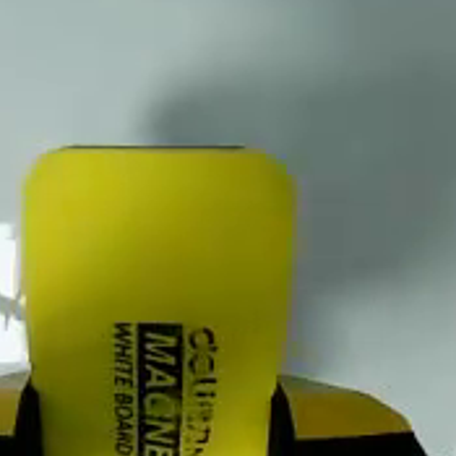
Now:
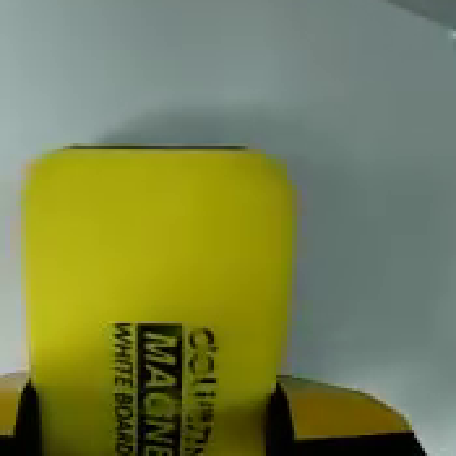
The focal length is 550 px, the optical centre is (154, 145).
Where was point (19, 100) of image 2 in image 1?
out of view
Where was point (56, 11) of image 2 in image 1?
out of view
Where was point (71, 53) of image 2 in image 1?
out of view
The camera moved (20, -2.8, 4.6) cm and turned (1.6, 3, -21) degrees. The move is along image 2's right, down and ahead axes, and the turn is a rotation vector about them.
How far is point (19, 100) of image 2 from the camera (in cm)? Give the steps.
In image 1: out of view, so can't triangulate
Depth ≈ 13.1 cm
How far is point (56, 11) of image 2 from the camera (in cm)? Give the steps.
In image 1: out of view, so can't triangulate
Depth ≈ 13.2 cm
